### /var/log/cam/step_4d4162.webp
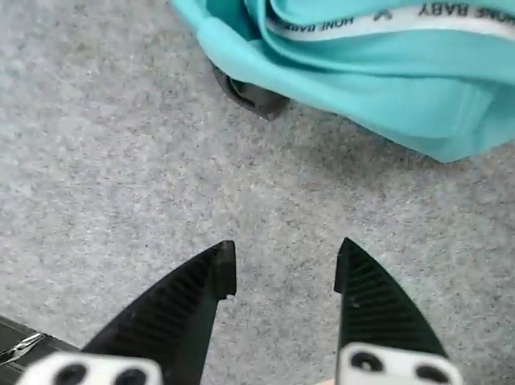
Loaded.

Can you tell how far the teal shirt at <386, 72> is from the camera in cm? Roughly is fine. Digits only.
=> 11
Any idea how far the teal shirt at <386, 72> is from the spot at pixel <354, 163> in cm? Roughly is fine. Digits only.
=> 8
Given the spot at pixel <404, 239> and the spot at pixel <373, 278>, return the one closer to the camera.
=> spot at pixel <373, 278>
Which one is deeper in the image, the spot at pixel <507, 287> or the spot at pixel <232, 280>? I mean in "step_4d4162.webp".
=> spot at pixel <507, 287>
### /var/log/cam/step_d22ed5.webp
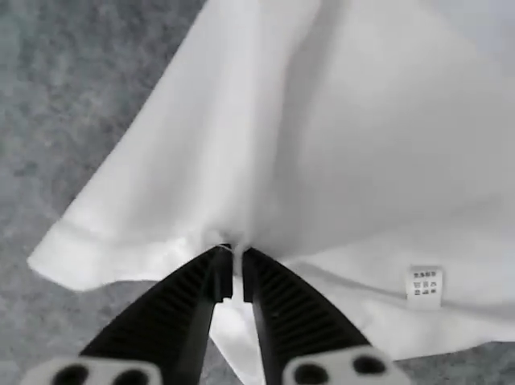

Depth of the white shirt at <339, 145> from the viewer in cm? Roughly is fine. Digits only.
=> 13
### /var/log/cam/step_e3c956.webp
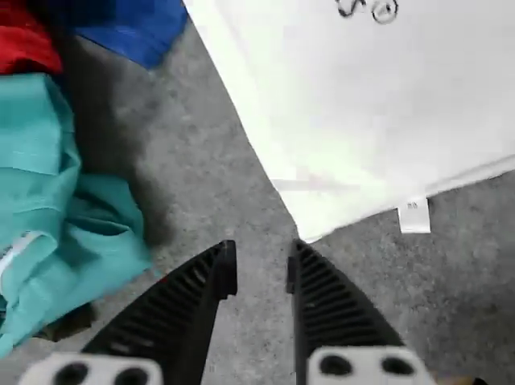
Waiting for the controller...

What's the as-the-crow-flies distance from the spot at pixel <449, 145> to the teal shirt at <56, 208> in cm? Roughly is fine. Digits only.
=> 20
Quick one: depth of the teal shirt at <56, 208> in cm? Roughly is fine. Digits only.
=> 18
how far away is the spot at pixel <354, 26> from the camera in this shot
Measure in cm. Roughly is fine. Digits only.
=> 18
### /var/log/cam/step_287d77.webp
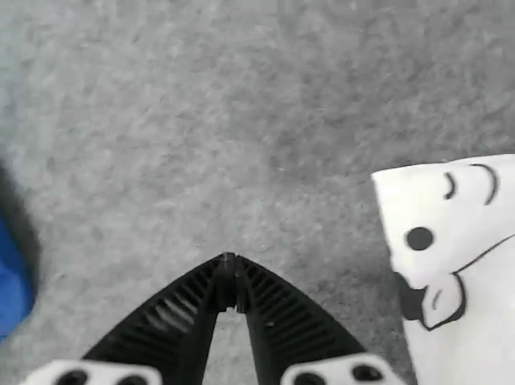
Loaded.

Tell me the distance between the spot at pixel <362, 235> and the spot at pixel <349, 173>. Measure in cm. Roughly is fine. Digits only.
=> 3
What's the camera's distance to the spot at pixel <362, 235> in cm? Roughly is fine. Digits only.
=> 16
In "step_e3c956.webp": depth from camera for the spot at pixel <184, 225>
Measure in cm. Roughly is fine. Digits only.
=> 22
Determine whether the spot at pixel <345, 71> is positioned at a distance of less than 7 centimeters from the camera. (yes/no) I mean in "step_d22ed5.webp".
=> No
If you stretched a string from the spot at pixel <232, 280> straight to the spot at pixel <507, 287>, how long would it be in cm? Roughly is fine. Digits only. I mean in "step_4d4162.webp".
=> 18
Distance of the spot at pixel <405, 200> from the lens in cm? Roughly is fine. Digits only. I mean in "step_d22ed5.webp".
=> 13
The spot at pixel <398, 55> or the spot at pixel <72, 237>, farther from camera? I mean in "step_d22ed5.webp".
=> spot at pixel <72, 237>
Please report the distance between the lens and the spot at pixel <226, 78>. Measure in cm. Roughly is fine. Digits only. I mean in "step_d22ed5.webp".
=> 12
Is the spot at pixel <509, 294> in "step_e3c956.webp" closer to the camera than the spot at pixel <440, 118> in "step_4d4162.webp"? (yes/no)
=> No
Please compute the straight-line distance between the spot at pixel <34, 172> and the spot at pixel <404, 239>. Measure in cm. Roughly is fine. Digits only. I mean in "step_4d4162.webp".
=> 20
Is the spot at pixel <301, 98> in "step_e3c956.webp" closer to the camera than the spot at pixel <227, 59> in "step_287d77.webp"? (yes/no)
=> No
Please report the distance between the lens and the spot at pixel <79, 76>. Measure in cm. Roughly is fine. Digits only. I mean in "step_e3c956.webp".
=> 22
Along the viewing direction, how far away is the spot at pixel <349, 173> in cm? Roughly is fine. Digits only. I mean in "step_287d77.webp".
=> 16
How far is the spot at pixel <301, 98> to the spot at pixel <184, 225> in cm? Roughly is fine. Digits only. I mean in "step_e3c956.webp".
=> 10
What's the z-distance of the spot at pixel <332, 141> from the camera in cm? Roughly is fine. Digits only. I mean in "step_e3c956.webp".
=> 20
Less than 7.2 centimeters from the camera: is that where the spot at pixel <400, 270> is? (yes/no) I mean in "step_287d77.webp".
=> No
